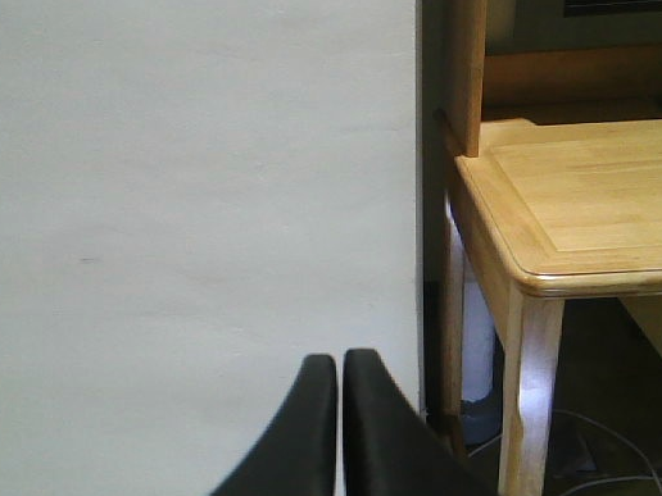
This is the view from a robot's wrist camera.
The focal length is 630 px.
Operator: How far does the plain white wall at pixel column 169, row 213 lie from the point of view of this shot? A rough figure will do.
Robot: 83 cm
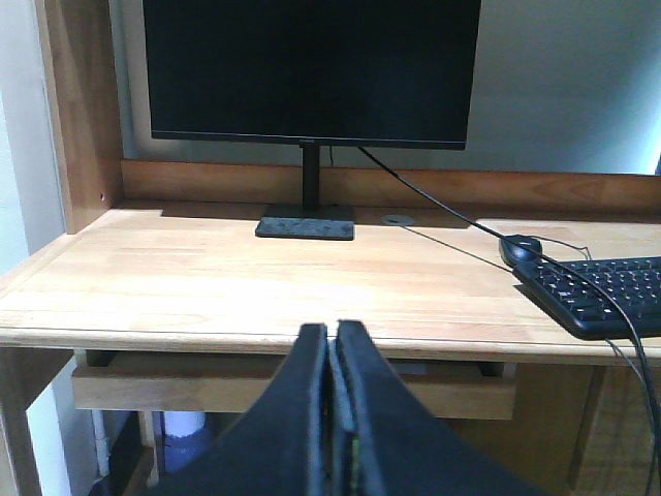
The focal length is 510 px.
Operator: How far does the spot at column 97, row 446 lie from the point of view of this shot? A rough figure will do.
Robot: 111 cm
